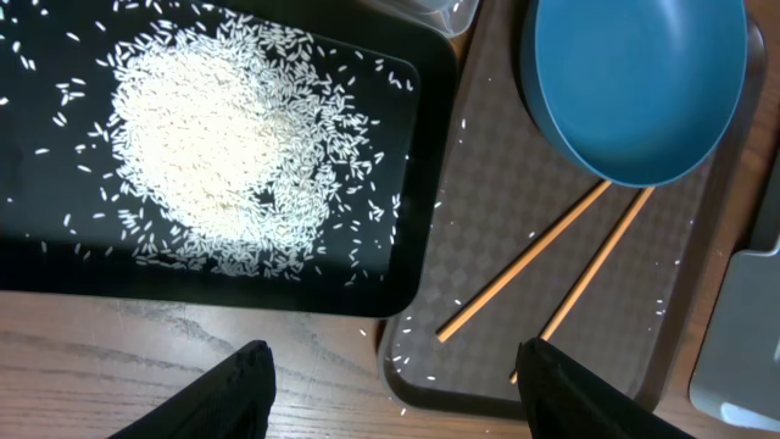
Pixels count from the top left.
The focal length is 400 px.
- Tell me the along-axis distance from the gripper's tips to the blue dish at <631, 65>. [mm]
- 294 mm
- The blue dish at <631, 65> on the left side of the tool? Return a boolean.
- false
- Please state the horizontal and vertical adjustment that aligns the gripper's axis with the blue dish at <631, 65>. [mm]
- 207 mm right, then 43 mm up
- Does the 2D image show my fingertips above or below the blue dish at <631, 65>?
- below
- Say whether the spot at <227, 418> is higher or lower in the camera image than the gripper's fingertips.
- lower
